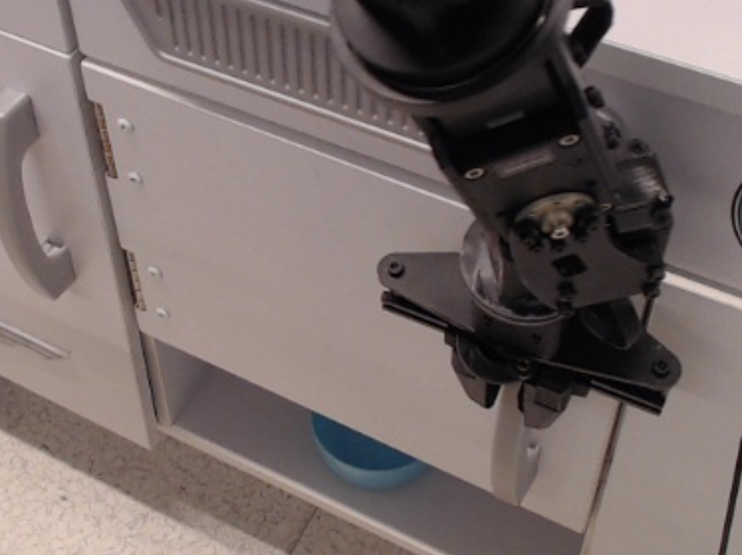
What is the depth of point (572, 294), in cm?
32.9
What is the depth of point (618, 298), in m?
0.336
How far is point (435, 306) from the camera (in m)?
0.402
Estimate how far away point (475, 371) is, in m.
0.418
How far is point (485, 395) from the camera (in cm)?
43.7
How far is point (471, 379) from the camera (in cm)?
42.7
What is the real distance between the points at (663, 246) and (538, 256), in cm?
4.6
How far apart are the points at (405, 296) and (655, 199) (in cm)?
10.8
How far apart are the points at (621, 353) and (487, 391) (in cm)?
6.5
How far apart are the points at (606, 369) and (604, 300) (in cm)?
5.6
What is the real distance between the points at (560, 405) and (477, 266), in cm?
8.0
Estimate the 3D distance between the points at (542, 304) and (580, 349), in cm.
4.7
